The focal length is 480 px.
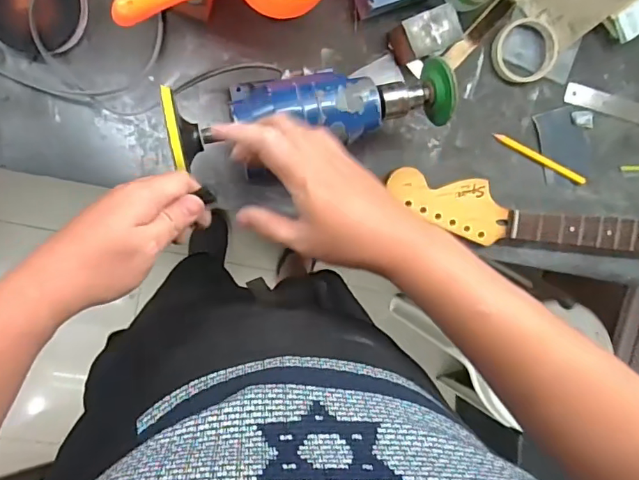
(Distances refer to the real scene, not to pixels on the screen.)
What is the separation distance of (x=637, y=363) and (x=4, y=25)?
1.498 meters

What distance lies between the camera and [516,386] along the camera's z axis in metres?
0.380

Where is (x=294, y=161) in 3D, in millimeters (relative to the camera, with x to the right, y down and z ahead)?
(-20, -61, 367)

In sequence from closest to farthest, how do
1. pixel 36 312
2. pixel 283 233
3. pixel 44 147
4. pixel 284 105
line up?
1. pixel 36 312
2. pixel 283 233
3. pixel 284 105
4. pixel 44 147

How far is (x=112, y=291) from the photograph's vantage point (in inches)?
13.39

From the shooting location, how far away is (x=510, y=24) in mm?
689

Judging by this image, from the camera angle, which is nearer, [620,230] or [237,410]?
[237,410]

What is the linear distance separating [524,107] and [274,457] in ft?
2.098

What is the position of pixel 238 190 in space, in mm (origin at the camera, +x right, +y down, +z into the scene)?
(-111, -68, 642)

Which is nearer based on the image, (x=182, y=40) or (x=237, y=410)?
(x=237, y=410)

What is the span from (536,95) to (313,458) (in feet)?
2.141

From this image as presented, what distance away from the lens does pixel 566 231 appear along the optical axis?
2.407ft

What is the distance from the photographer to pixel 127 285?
34.5cm

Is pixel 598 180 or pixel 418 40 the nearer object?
pixel 418 40

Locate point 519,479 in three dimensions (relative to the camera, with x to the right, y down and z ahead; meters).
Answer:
(0.103, 0.124, 0.273)

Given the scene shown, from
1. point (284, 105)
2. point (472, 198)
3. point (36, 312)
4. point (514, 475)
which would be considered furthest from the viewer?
point (472, 198)

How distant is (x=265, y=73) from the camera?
0.622 m

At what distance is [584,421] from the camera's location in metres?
0.356

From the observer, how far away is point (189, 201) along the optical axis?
38.7cm

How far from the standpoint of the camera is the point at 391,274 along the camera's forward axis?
0.391 m

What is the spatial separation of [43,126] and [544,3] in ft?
2.300

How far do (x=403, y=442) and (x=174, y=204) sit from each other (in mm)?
236

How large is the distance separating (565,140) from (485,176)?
0.131 m
